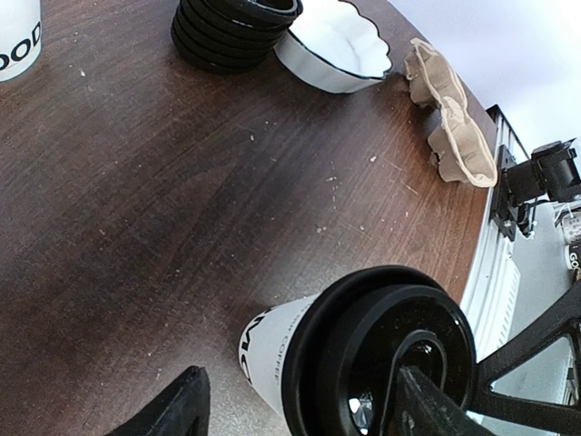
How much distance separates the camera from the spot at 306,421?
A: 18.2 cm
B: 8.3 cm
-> B
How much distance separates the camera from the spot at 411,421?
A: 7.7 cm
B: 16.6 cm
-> A
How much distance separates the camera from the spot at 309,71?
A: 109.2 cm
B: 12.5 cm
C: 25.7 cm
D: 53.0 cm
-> C
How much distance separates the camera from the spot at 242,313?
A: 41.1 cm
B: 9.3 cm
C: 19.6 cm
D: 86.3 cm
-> C
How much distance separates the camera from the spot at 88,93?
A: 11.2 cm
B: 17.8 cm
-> B
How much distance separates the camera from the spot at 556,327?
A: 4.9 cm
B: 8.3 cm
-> B
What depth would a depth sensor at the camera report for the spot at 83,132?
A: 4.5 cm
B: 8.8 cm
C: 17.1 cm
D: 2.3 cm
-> C
